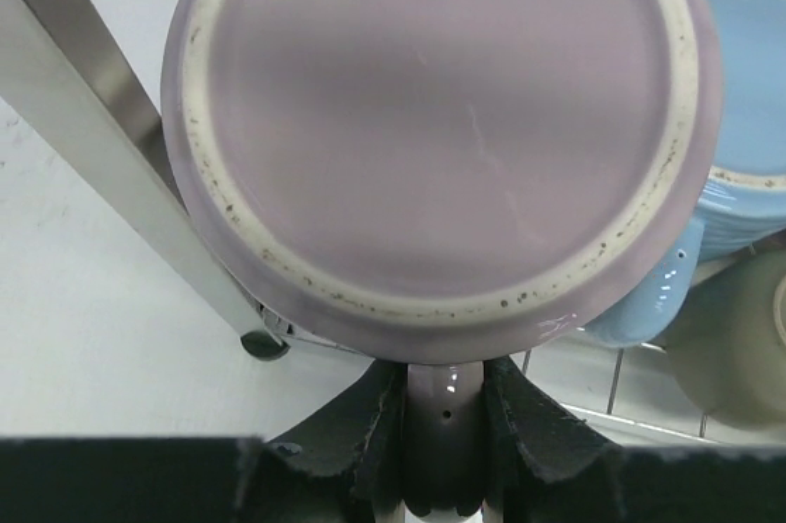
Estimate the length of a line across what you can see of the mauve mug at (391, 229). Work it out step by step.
Actual size ≈ 8.1 cm
Endpoints: (198, 229), (681, 229)
Size in the image = 681 - 198 = 483 px
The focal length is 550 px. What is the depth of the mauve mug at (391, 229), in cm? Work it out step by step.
Distance from the camera = focal length × actual size / size in the image = 550 × 8.1 / 483 = 9.2 cm
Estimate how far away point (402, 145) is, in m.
0.093
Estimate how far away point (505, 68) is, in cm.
9.5
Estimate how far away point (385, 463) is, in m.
0.079
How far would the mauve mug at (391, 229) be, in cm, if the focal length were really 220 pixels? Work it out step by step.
Distance from the camera = focal length × actual size / size in the image = 220 × 8.1 / 483 = 3.7 cm
